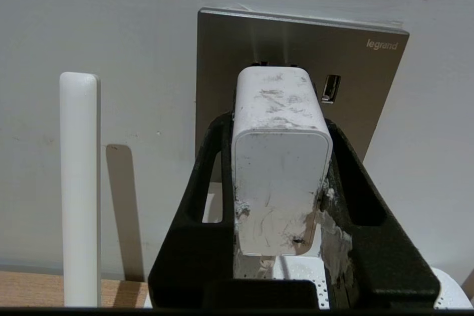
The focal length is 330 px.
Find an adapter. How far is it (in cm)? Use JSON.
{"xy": [280, 165], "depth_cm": 10.1}
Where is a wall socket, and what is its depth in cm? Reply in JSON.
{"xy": [364, 85], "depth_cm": 14.7}
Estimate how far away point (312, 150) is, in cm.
9.8
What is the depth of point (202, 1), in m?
0.138
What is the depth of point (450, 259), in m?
0.215
